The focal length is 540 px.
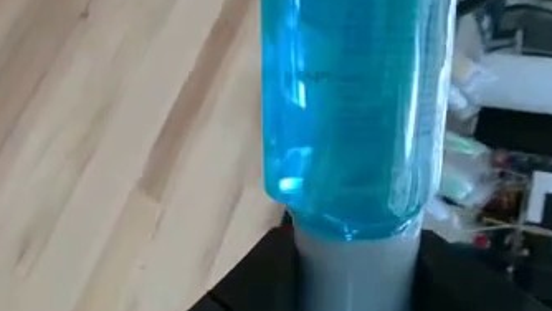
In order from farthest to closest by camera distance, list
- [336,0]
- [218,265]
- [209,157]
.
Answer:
1. [218,265]
2. [209,157]
3. [336,0]

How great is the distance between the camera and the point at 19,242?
0.28 meters

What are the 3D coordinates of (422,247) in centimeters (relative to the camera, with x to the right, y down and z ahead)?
(2.6, 1.6, 9.3)

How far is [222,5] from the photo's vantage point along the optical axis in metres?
0.41

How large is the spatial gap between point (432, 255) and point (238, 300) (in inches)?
1.41

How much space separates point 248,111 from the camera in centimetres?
47.2

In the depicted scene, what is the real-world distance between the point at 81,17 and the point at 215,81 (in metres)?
0.14

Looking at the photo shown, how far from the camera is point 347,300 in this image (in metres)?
0.09

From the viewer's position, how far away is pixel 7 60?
0.863ft

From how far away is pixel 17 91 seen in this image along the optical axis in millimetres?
270

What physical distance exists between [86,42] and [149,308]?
195 mm

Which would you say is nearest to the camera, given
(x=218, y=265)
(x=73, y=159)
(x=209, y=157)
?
(x=73, y=159)

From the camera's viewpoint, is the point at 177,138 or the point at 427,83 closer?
the point at 427,83

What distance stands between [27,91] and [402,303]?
243 mm

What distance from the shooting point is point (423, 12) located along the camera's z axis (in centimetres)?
7.5

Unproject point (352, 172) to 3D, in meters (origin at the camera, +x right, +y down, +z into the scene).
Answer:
(0.012, 0.003, 0.081)

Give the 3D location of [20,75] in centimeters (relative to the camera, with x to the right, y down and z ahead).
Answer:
(-12.6, -4.0, 27.1)

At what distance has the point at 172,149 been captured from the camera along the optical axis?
0.39 meters

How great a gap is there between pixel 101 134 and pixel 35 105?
1.95 inches

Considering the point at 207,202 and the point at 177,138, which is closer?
the point at 177,138

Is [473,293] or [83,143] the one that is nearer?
[473,293]

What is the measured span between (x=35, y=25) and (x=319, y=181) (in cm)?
23.9

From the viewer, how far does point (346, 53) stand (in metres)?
0.08
